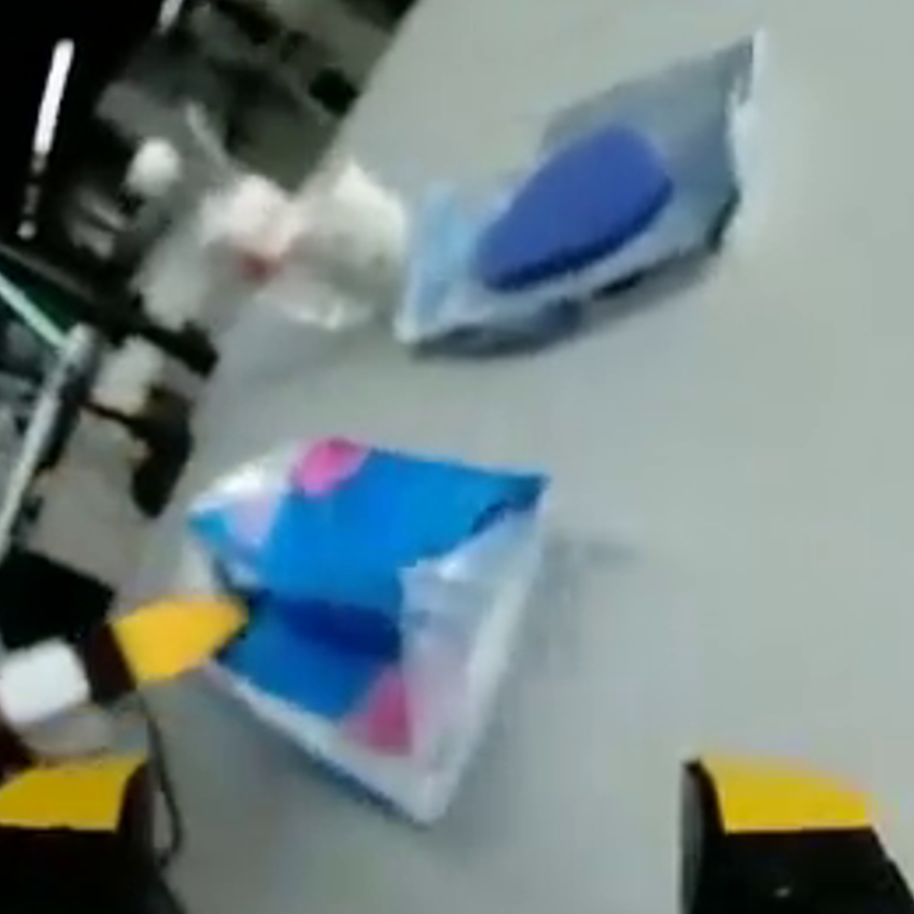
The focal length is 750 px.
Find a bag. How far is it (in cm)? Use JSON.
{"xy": [379, 562], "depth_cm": 22.5}
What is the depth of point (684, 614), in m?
0.183
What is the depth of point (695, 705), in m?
0.167
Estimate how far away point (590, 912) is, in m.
0.157
